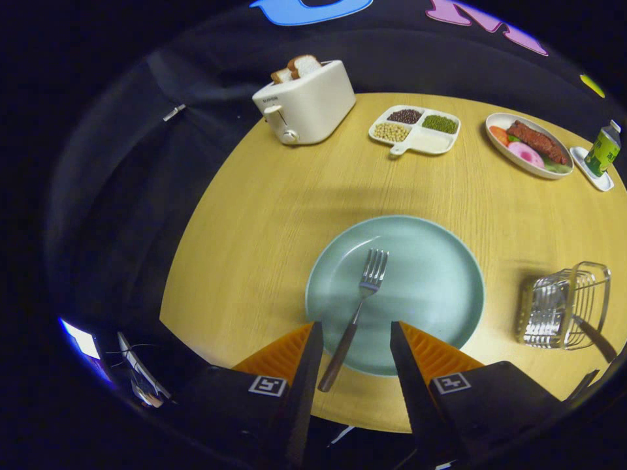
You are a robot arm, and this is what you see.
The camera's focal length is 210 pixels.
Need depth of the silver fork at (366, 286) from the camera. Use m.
0.241 m
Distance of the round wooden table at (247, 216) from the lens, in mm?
396 mm
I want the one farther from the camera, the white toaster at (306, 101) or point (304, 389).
the white toaster at (306, 101)
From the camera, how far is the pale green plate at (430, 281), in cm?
21.5 cm
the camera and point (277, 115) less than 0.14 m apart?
no
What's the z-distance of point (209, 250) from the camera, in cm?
40.0 cm
